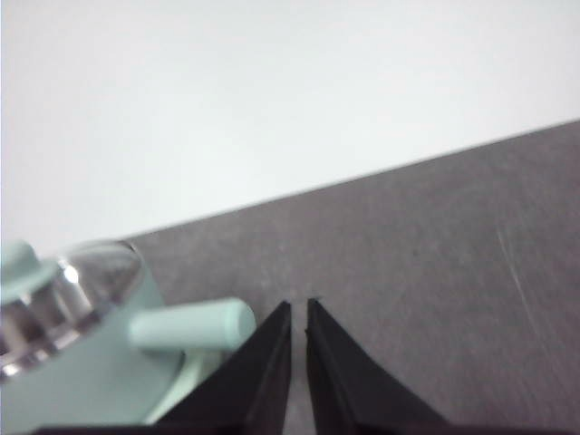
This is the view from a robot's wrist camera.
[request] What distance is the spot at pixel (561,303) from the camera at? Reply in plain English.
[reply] From where the picture was taken, the spot at pixel (561,303) is about 13.8 in away.
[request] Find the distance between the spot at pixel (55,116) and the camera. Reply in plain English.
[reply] The depth of the spot at pixel (55,116) is 29.0 in.
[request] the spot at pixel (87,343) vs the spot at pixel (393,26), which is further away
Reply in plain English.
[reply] Of the two, the spot at pixel (87,343) and the spot at pixel (393,26), the farther is the spot at pixel (393,26).
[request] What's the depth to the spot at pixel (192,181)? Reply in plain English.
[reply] The distance from the camera to the spot at pixel (192,181) is 30.6 in.
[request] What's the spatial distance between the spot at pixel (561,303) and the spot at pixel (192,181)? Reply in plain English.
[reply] The Euclidean distance from the spot at pixel (561,303) to the spot at pixel (192,181) measures 24.3 in.
